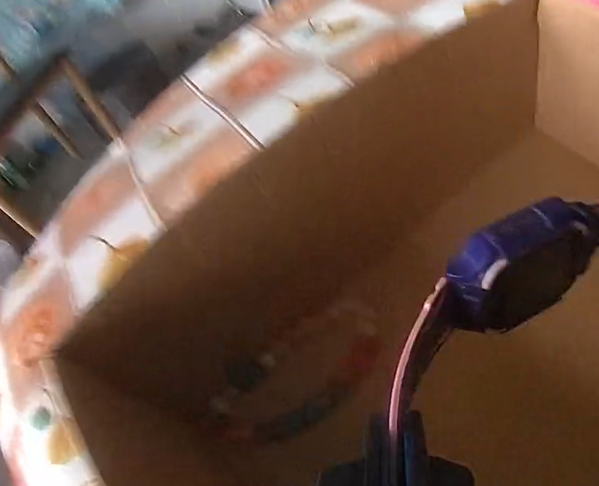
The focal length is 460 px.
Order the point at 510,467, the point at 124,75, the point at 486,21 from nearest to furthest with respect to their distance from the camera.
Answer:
the point at 510,467 < the point at 486,21 < the point at 124,75

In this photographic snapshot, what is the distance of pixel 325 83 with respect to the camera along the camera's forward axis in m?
0.399

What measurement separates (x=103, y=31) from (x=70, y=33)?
0.434 ft

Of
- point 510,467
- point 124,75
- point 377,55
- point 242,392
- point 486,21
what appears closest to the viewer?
point 510,467

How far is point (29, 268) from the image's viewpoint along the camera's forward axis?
0.407 m

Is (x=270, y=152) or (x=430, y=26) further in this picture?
(x=430, y=26)

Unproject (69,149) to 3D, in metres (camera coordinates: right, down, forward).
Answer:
(-0.795, -0.341, 1.430)

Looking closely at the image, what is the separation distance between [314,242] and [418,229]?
0.074m

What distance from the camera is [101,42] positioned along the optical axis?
1513 mm

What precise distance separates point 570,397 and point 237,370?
180mm

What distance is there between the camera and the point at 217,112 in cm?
43.0

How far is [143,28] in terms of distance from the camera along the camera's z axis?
158.9 cm

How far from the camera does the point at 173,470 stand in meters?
0.176

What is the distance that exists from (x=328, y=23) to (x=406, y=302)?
347mm

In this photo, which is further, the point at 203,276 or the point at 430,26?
the point at 430,26

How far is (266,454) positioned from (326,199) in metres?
0.137

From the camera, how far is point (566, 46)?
8.83 inches

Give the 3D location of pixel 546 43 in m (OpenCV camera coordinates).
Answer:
(0.142, -0.129, 0.235)

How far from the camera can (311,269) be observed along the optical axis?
244 millimetres

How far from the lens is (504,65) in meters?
0.236

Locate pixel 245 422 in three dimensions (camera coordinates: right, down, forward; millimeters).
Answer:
(-32, 98, 242)

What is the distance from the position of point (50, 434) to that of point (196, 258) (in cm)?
21.6

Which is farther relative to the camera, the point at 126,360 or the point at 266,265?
the point at 266,265
